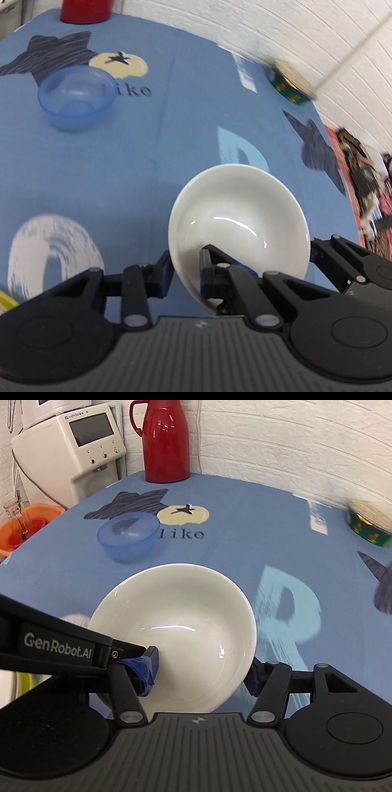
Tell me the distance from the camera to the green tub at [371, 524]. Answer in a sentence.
Its depth is about 37.0cm.
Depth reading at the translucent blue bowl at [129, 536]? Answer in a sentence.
It's 38.3cm away.
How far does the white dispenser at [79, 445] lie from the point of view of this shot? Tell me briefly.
About 49.0cm from the camera.
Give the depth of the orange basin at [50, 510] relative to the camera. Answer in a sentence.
I'd say 68.0cm.
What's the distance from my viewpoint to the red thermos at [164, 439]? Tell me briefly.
About 50.1cm.
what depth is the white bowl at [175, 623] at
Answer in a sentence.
The depth is 15.8cm.
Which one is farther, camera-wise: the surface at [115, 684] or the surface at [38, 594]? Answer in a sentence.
The surface at [38, 594], it's more distant.
